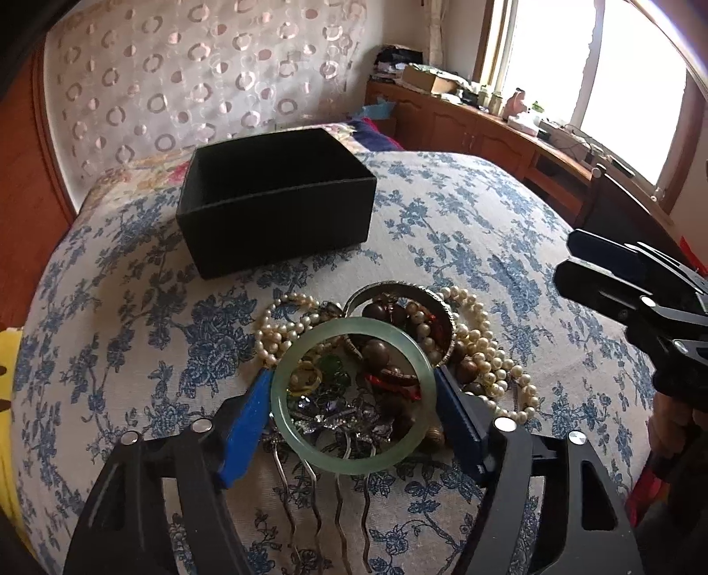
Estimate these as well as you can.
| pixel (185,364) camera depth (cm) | 13.2 |
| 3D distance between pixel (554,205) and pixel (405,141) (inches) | 43.8 |
